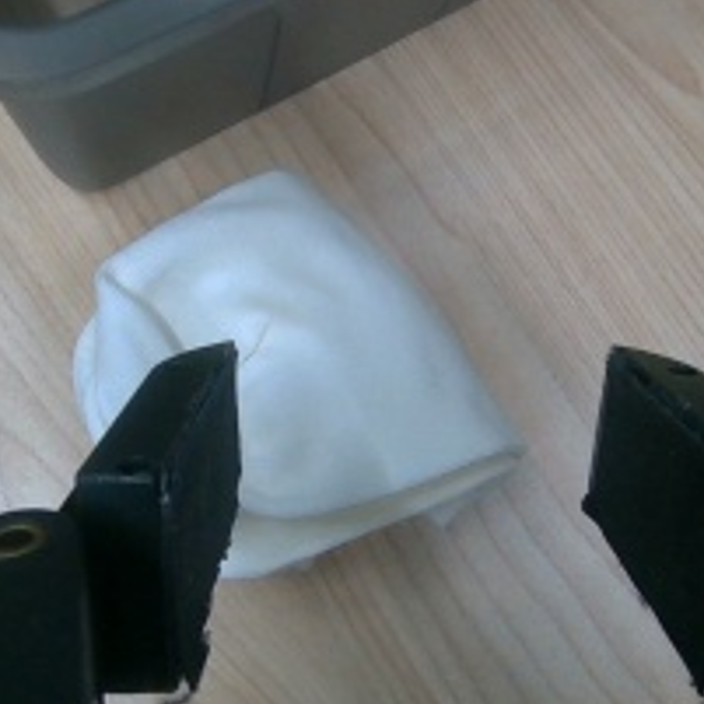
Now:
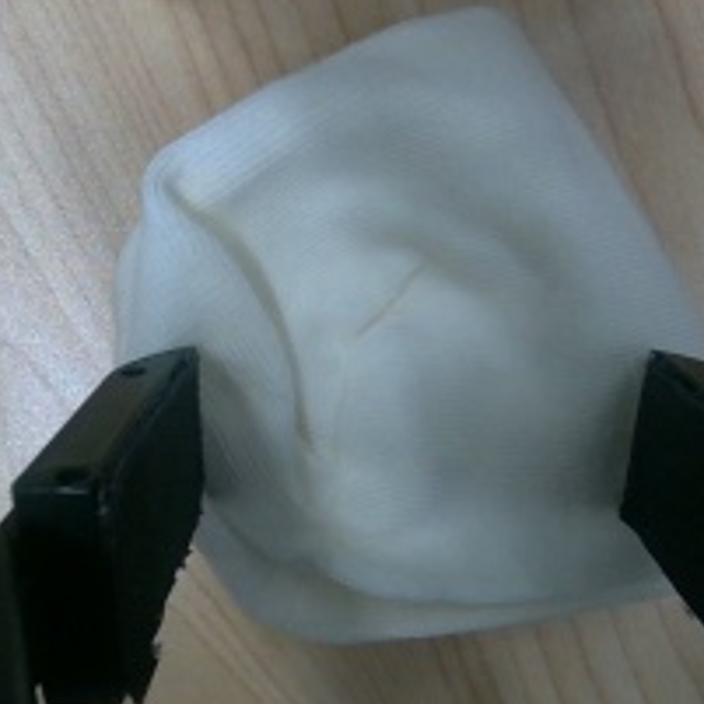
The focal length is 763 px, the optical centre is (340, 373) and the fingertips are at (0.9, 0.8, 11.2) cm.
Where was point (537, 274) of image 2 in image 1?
[352, 314]
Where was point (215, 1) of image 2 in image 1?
[122, 199]
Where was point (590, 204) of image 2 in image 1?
[374, 276]
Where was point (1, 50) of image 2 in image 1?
out of view
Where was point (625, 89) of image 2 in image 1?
[388, 210]
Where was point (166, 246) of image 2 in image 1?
[116, 316]
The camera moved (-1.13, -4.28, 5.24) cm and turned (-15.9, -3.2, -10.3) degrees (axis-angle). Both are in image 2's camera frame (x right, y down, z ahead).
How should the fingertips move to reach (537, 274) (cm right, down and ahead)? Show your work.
In image 1: (352, 314)
Lens distortion: small
Corrected for the turn = (352, 314) rotated by (15.9, 3.2, 10.3) degrees = (428, 98)
Parallax in y = 98 - 274 = -176 px
Pixels from centre = 98 - 373 = -275 px
Depth = (focal length * move down - pixels from centre * move ahead) / parallax = (763 * (-4.28) - (-275) * 5.24) / (-176) = (-3265.64 - (-1441)) / (-176) = -1824.64 / (-176) = 10.4 cm
Right of the camera = (x - centre x) * depth / focal length = (537 - 340) * 10.4 / 763 = 2.7 cm
Down from the camera = (y - centre y) * depth / focal length = (274 - 373) * 10.4 / 763 = -1.3 cm
Offset = (right, down, depth) - fingertips = (2.7, -1.3, 10.4) - (0.9, 0.8, 11.2) = (1.8, -2.1, -0.8) cm
Would the fingertips close on that exact spot? no
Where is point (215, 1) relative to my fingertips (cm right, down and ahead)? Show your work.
In image 1: (122, 199)
Lens distortion: small
Corrected for the turn = (122, 199) rotated by (15.9, 3.2, 10.3) degrees = (203, -78)
Parallax in y = -78 - 1 = -79 px
Pixels from centre = -78 - 373 = -451 px
Depth = (focal length * move down - pixels from centre * move ahead) / parallax = (763 * (-4.28) - (-451) * 5.24) / (-79) = (-3265.64 - (-2363.24)) / (-79) = -902.4 / (-79) = 11.4 cm
Right of the camera = (x - centre x) * depth / focal length = (215 - 340) * 11.4 / 763 = -1.9 cm
Down from the camera = (y - centre y) * depth / focal length = (1 - 373) * 11.4 / 763 = -5.6 cm
Offset = (right, down, depth) - fingertips = (-1.9, -5.6, 11.4) - (0.9, 0.8, 11.2) = (-2.8, -6.4, 0.2) cm
Would the fingertips close on that exact spot? no
